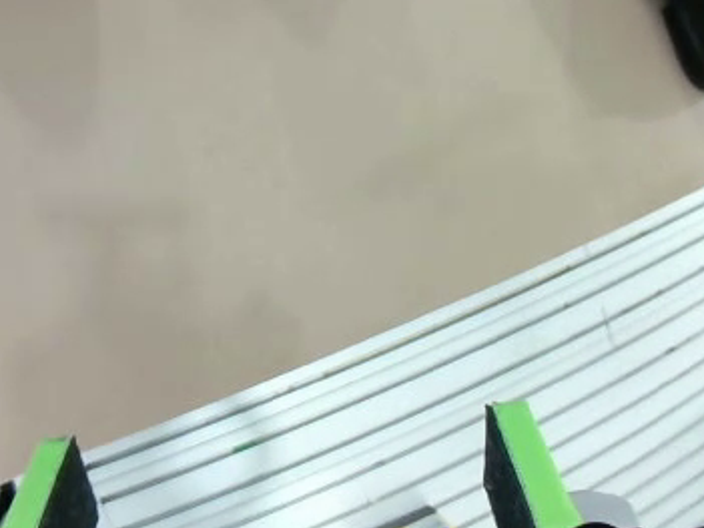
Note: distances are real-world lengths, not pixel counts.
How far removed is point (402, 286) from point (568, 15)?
22.3cm

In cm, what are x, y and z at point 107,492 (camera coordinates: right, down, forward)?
(-19.5, 18.8, 54.7)

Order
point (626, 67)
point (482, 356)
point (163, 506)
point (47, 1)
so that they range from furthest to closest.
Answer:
point (482, 356) > point (163, 506) > point (626, 67) > point (47, 1)

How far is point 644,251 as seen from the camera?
0.660 meters

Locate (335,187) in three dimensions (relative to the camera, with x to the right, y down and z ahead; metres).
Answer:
(-0.009, -0.046, 0.436)

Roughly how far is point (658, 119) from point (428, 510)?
376 mm

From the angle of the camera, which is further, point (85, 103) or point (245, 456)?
point (245, 456)

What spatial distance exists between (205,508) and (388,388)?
0.593 feet

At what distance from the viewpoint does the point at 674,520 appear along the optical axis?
0.694 m

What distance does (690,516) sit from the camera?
700 mm

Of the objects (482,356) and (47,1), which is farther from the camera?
(482,356)

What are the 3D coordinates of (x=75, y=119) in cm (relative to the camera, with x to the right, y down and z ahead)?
(-15.9, -8.3, 39.3)

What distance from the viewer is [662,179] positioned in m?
0.500

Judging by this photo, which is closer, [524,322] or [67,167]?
[67,167]

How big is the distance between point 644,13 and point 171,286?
0.388 m

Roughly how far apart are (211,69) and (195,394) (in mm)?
193

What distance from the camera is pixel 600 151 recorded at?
19.07 inches

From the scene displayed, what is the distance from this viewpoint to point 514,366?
0.629 meters

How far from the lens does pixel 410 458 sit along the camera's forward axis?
60.9 centimetres

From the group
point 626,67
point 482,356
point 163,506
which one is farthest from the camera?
point 482,356

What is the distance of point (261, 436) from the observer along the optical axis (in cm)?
57.5

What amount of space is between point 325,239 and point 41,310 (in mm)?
174

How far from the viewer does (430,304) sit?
1.496 ft
